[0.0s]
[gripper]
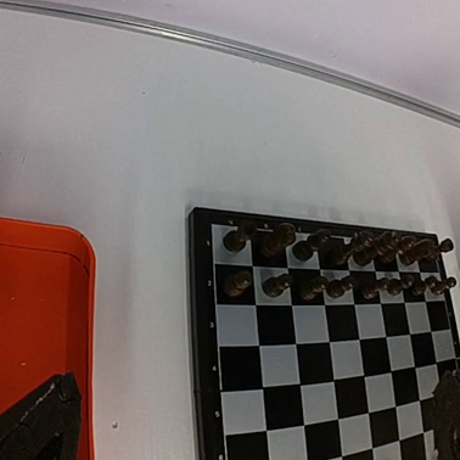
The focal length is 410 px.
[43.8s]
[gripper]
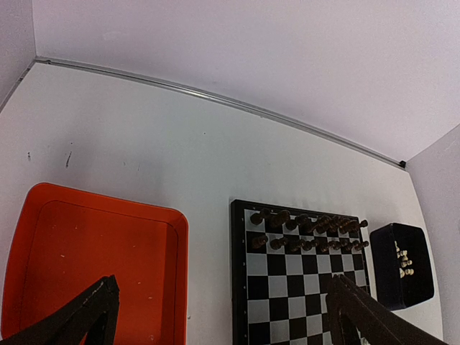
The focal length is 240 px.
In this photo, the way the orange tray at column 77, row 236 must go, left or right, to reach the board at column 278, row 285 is right.
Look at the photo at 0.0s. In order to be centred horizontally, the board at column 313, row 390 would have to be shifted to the left.
